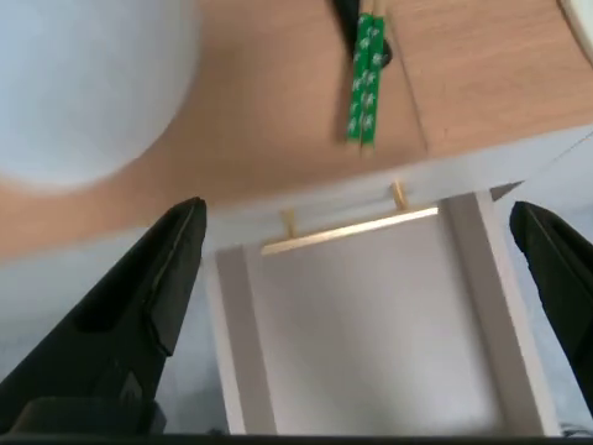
Estimate the camera's range to the spot at (281, 284). -> 60.7cm
I want to know how far the spot at (239, 77) is from the camera. -> 23.7cm
Depth estimate for the spot at (29, 193), please. -> 24.5cm
Let me know the depth of the spot at (456, 284). -> 57.5cm
Which is closest to the camera between the spot at (194, 403) and the spot at (400, 58)? -> The spot at (400, 58)
Estimate the camera's range to the spot at (169, 385). -> 98.0cm
